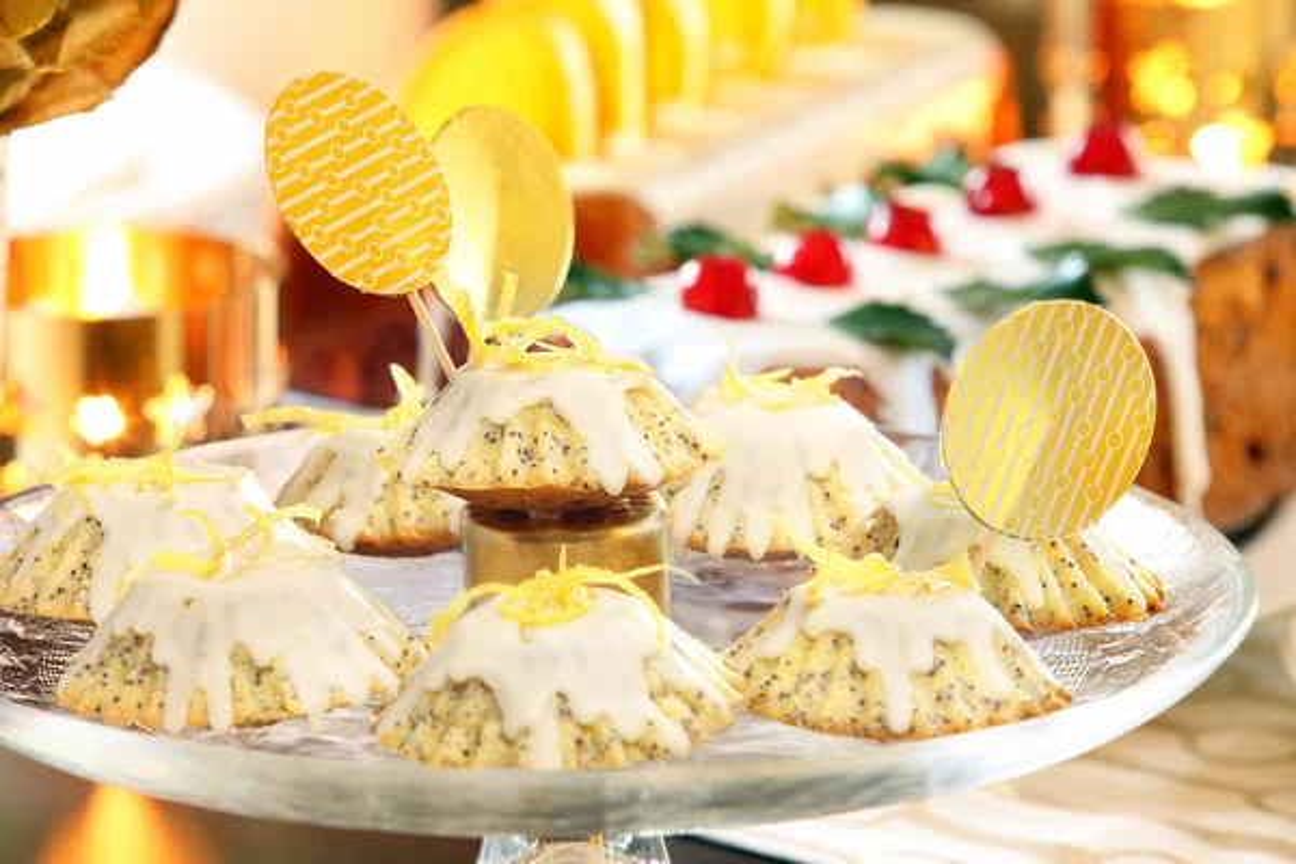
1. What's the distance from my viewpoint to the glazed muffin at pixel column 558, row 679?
~63.4 centimeters
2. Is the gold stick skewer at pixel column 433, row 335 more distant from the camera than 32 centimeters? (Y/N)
Y
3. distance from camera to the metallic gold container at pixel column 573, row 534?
~69.9 centimeters
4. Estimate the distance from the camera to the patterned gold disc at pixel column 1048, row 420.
~67.5 centimeters
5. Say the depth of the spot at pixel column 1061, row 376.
~67.5 centimeters
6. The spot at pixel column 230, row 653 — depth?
~66.0 centimeters
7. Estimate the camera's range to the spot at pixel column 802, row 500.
~76.5 centimeters
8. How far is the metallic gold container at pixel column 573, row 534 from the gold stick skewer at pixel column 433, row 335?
~5.7 centimeters
